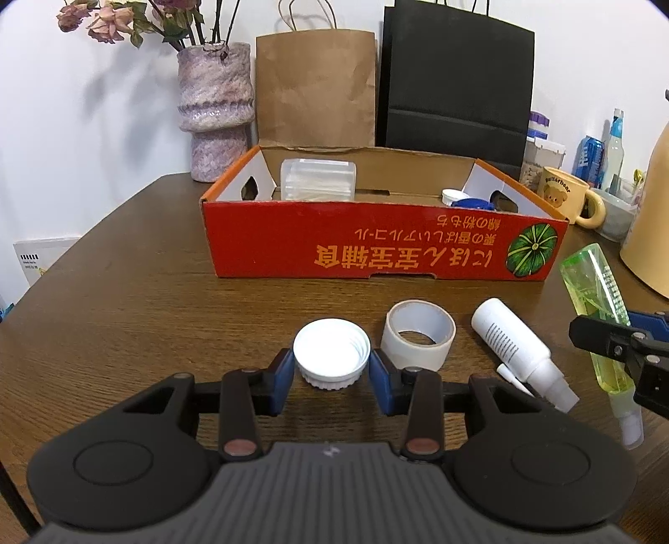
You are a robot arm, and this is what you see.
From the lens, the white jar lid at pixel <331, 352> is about 15.7 cm away.
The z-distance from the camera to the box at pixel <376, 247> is 24.5 cm.
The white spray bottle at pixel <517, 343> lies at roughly 17.1 cm from the camera.
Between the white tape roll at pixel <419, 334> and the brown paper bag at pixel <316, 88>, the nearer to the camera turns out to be the white tape roll.
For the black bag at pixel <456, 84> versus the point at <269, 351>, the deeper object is the black bag at pixel <456, 84>.
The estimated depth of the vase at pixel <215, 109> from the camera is 41.2 cm.
